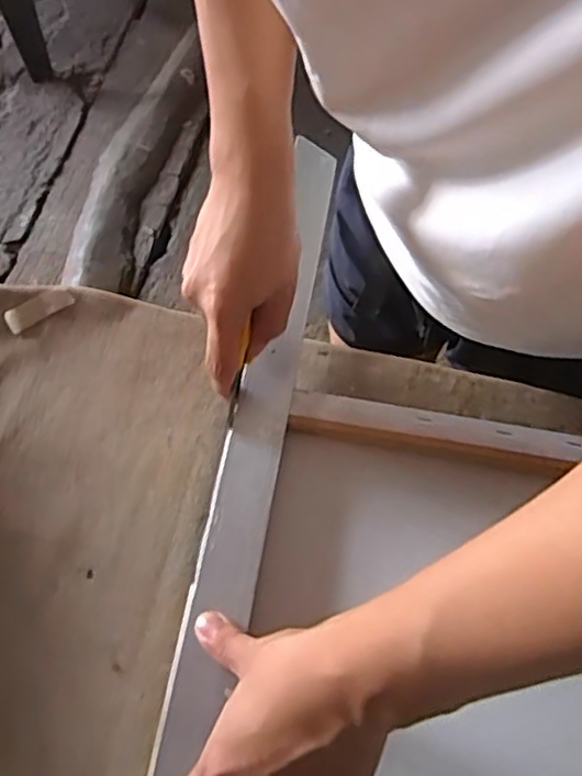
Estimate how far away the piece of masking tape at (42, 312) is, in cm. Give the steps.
Endpoints: (7, 327), (71, 292)
Actual size ≈ 5.8 cm
Apparent size = √((71 - 7)² + (327 - 292)²) = 73 px
Focal length ≈ 700 px
Depth = focal length × actual size / apparent size = 700 × 5.8 / 73 = 55.6 cm
